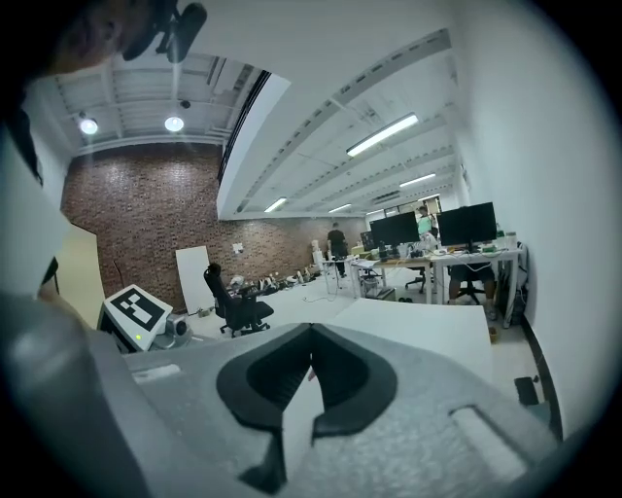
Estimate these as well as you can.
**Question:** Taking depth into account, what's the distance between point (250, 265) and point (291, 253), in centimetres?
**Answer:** 157.8 centimetres

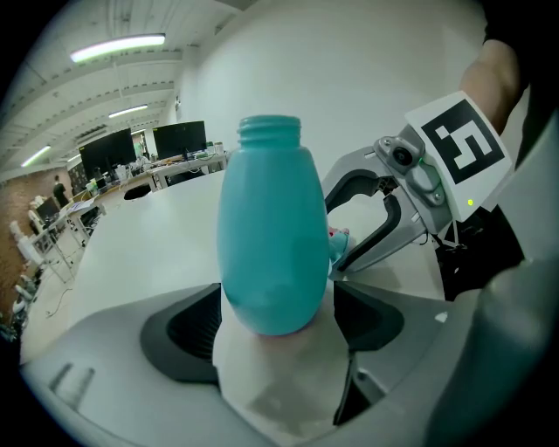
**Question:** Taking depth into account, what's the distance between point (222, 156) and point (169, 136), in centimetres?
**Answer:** 65.8 centimetres

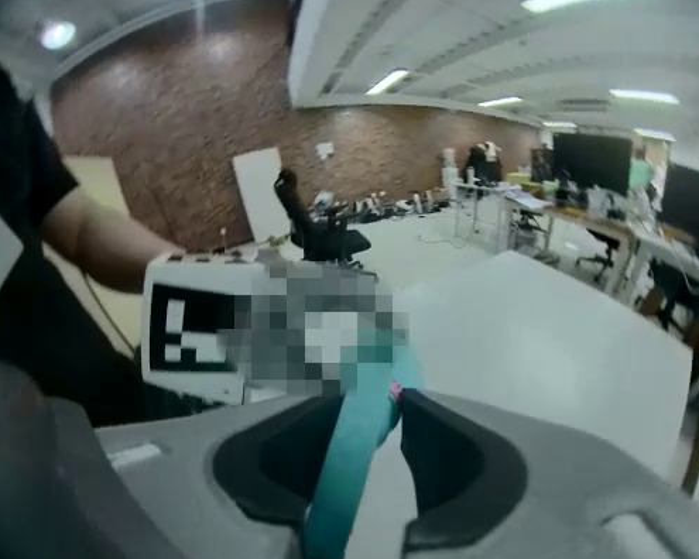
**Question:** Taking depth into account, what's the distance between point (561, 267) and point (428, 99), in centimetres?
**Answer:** 458.2 centimetres

